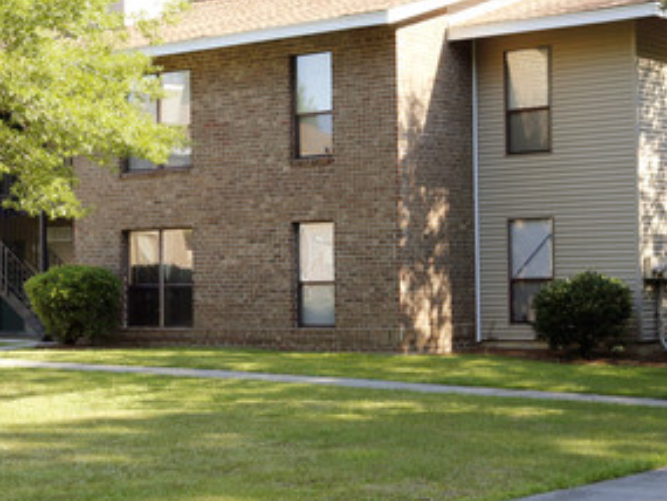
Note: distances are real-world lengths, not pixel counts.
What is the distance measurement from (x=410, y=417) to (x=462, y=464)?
3.32 metres

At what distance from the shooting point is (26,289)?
27057 mm

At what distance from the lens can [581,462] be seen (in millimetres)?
11835

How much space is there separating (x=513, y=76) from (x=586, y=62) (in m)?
1.38

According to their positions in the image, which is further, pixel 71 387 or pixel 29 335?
pixel 29 335

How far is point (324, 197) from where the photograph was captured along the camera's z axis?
24.5m

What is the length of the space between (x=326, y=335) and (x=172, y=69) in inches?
239

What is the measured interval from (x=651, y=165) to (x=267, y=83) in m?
6.88

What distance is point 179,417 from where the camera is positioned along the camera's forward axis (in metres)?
15.0

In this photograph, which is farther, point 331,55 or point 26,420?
point 331,55

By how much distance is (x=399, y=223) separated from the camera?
77.1ft

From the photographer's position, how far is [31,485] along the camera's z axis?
410 inches

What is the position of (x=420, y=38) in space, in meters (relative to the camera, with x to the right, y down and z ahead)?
(1.49, -3.64, 23.98)

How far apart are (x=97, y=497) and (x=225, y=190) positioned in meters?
16.1

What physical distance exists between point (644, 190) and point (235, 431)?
1205cm

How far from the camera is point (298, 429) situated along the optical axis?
1385cm

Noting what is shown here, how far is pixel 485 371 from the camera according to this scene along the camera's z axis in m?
20.7

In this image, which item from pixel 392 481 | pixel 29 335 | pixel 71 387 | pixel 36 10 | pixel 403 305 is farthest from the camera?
pixel 29 335

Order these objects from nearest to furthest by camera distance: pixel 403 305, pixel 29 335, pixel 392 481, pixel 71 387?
pixel 392 481 < pixel 71 387 < pixel 403 305 < pixel 29 335

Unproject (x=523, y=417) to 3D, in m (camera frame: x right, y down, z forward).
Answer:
(1.99, 1.76, 15.03)

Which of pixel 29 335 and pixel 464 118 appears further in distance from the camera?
pixel 29 335

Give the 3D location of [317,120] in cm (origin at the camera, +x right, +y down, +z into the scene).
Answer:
(-29, -230, 2474)

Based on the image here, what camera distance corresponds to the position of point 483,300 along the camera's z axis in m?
25.1
